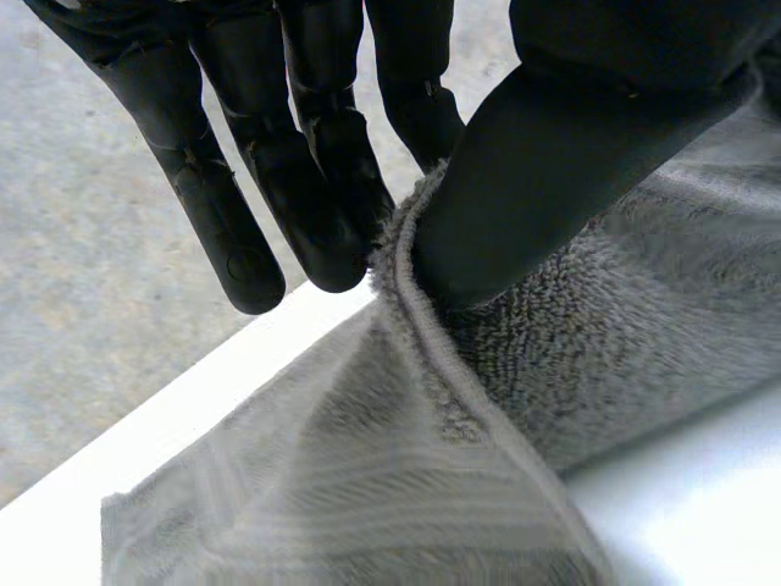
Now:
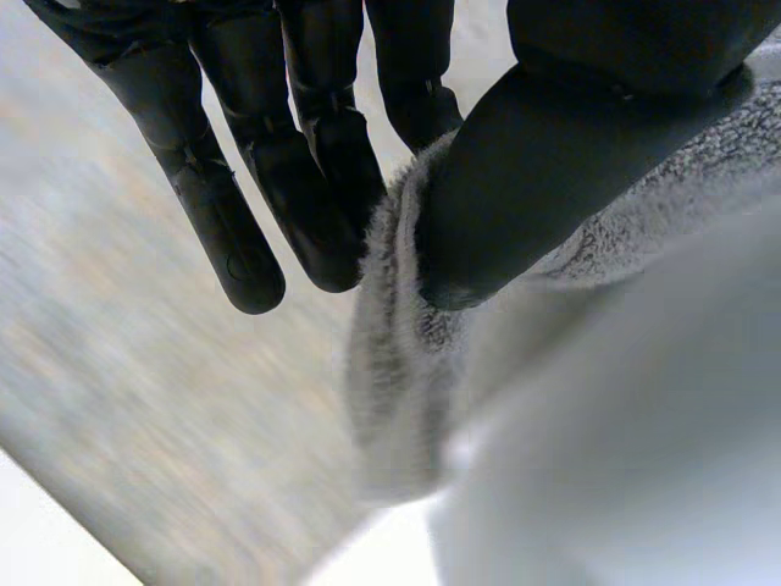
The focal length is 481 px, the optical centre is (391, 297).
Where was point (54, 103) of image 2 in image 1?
out of view
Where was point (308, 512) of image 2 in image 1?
[39, 421]
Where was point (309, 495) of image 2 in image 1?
[42, 406]
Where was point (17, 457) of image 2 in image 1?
out of view
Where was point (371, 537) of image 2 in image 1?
[101, 443]
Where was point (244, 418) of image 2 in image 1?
out of view
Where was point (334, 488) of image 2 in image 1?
[70, 401]
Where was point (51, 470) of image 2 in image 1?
out of view
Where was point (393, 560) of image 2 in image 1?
[110, 458]
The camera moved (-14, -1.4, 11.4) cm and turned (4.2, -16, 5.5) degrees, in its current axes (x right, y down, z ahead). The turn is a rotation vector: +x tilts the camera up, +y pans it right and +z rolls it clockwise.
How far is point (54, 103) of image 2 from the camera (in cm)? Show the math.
In image 1: out of view, so can't triangulate
Estimated depth ≈ 47.3 cm
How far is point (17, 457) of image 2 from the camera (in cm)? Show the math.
In image 1: out of view, so can't triangulate
Estimated depth ≈ 47.5 cm
